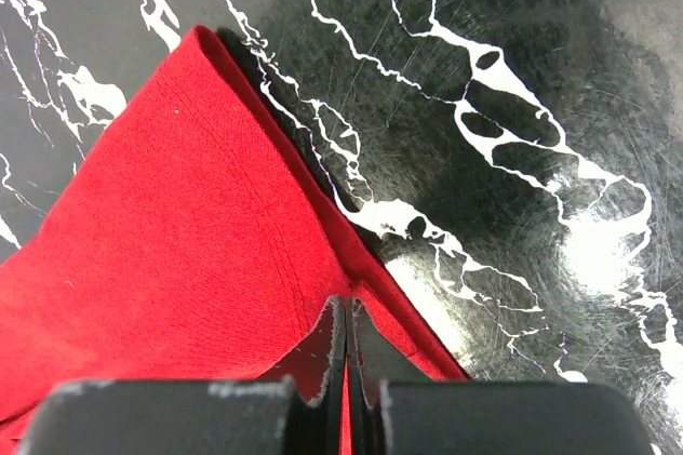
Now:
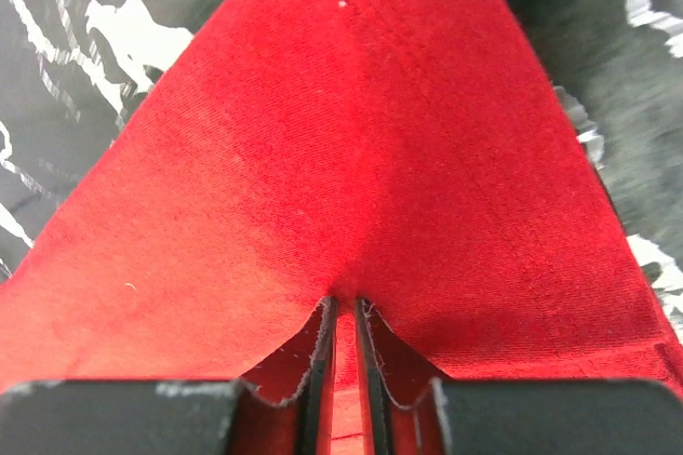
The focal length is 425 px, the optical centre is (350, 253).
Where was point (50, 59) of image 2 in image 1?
[36, 105]
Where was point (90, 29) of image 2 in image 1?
[60, 83]
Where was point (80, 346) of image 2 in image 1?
[51, 330]
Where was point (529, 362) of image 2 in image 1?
hidden
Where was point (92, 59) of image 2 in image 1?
[61, 105]
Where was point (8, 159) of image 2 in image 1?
[7, 180]
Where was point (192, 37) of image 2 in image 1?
[119, 86]
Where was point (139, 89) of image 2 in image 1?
[90, 122]
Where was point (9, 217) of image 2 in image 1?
[6, 227]
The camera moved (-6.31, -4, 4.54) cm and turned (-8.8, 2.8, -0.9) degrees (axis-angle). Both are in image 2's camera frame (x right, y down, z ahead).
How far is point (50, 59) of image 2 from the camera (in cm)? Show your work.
Same point in image 1: (36, 105)
Lens distortion: small
With the camera's turn undone = (36, 105) rotated by (8.8, -2.8, 0.9) degrees = (-19, 13)
Parallax in x = -19 - 50 = -69 px
Pixels from centre = -19 - 350 = -369 px
Depth = (focal length · move right - pixels from centre · move ahead) / parallax = (425 · (-6.31) - (-369) · 4.54) / (-69) = (-2681.75 - (-1675.26)) / (-69) = -1006.49 / (-69) = 14.6 cm
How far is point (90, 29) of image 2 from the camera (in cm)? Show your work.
Same point in image 1: (60, 83)
Lens distortion: small
With the camera's turn undone = (60, 83) rotated by (8.8, -2.8, 0.9) degrees = (6, -12)
Parallax in x = 6 - 90 = -84 px
Pixels from centre = 6 - 350 = -344 px
Depth = (focal length · move right - pixels from centre · move ahead) / parallax = (425 · (-6.31) - (-344) · 4.54) / (-84) = (-2681.75 - (-1561.76)) / (-84) = -1119.99 / (-84) = 13.3 cm
